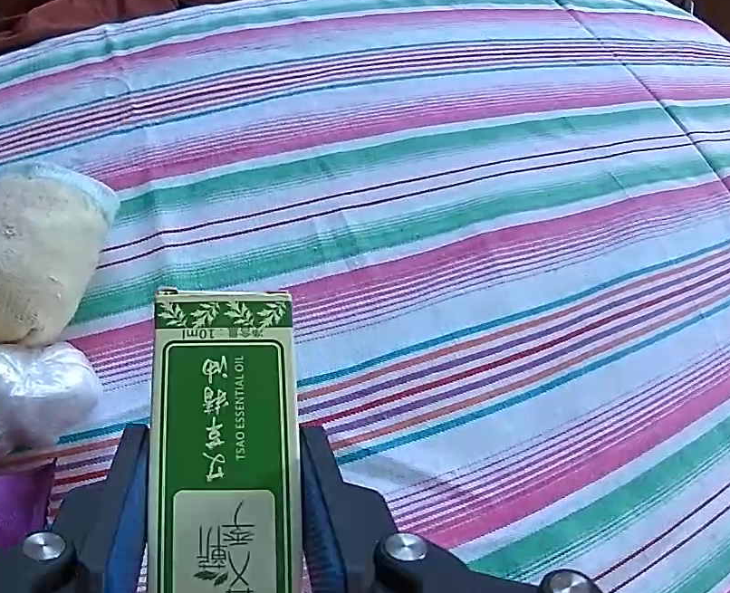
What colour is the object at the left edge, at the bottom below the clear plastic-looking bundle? Purple
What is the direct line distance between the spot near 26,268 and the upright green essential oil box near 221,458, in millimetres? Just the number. 109
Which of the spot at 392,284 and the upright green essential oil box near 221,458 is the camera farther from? spot at 392,284
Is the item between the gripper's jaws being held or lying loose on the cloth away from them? It is being held between the gripper's jaws.
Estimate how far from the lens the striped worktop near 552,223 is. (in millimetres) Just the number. 250
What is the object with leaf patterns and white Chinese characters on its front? A box of essential oil
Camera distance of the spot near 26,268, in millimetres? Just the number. 158
